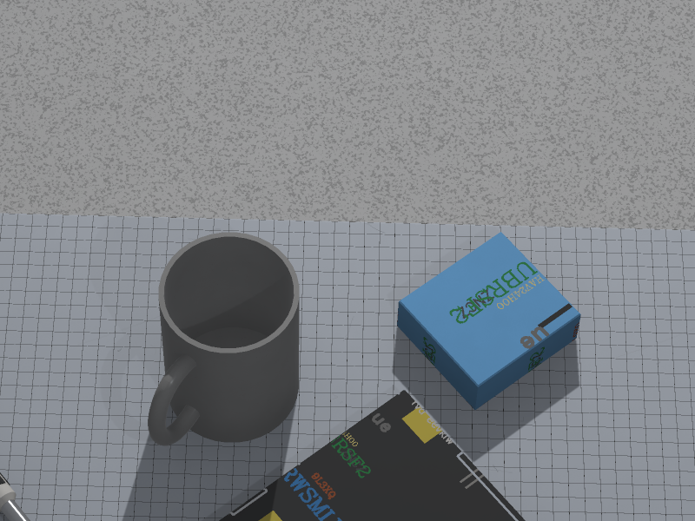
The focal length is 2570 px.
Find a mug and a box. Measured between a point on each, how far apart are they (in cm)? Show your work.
Mug: pixel (227, 313), depth ≈ 150.3 cm
Box: pixel (487, 320), depth ≈ 149.3 cm
Offset across the image ≈ 15.2 cm
Depth offset = 150.3 - 149.3 = 1.0 cm
Distance = √(offset across the image² + depth offset²) = √(15.2² + 1.0²) = 15.2 cm
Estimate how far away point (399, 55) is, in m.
2.69
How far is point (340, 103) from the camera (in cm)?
265.9
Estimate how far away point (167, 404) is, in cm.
140.3
